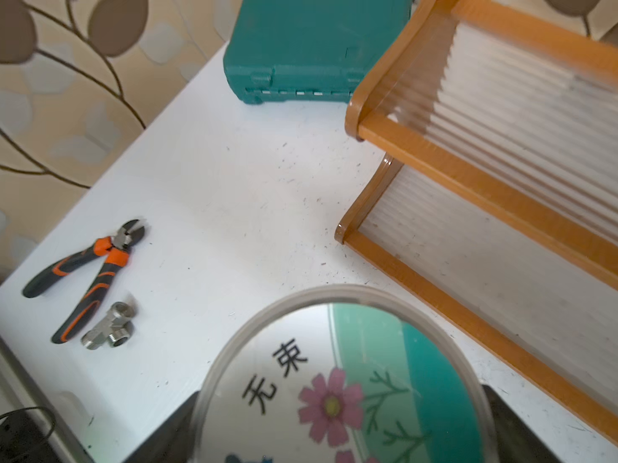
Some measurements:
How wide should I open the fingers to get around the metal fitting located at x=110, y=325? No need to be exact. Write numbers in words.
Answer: Four centimetres.
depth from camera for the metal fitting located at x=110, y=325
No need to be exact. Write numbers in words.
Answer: Thirty-three centimetres.
